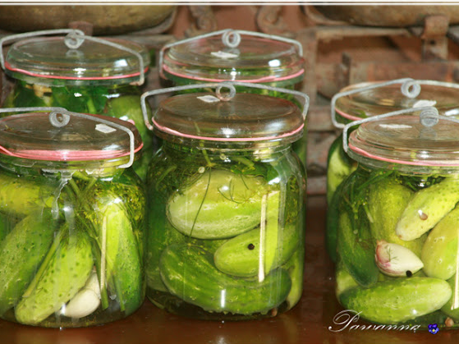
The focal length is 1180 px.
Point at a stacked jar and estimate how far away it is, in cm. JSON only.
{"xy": [225, 203], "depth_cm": 79.9}
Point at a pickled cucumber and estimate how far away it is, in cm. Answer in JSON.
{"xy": [217, 284], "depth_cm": 81.6}
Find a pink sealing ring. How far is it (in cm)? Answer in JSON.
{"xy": [63, 153], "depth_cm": 77.3}
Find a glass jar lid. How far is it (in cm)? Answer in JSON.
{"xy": [61, 137], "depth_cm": 78.6}
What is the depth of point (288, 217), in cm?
82.9
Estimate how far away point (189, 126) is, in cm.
79.9
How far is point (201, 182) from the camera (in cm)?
80.6
